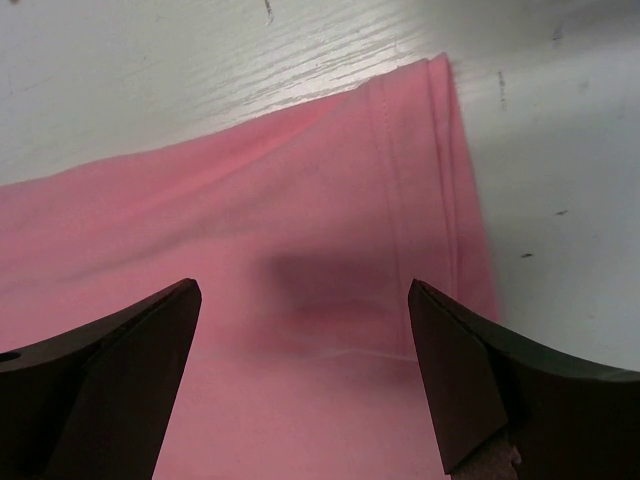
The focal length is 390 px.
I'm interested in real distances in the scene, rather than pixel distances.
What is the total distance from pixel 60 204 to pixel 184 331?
0.447 feet

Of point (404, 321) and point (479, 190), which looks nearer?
point (479, 190)

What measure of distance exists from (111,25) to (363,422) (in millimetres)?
233

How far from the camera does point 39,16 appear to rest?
186 millimetres

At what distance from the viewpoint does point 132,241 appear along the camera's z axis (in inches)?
8.27

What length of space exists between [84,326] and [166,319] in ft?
0.081

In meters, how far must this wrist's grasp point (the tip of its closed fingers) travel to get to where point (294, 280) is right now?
0.046

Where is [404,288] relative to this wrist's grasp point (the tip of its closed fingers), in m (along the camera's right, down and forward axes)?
(0.046, 0.003, 0.035)

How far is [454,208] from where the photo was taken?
0.554 feet

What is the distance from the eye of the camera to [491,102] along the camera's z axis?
6.07 inches

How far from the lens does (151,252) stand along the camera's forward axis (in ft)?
0.686

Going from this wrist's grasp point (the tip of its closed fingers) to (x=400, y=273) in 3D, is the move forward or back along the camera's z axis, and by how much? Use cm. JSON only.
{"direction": "forward", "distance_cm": 3.3}

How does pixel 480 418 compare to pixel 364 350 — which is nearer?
pixel 480 418

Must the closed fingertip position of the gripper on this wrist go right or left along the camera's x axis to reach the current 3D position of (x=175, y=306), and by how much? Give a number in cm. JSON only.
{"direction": "left", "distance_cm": 4.0}

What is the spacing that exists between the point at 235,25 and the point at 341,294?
0.130 metres

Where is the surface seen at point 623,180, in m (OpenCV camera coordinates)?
(0.119, -0.026, 0.152)

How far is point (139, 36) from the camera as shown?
0.583ft

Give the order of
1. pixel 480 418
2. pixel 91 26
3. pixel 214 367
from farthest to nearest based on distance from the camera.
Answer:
pixel 214 367, pixel 91 26, pixel 480 418

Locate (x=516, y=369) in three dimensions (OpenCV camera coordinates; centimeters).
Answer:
(3.5, 2.2, 7.0)

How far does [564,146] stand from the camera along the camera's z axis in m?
0.153

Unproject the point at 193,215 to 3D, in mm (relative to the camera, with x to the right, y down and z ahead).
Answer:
(-64, -15, 197)

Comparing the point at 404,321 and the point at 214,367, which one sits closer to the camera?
the point at 404,321

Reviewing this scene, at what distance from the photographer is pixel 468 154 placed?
6.36 inches

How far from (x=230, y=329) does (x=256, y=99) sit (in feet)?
0.389

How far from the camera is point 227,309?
0.209 meters

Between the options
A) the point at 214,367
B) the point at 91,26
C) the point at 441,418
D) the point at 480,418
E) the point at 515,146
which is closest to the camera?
the point at 480,418

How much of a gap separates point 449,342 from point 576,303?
10.0 cm
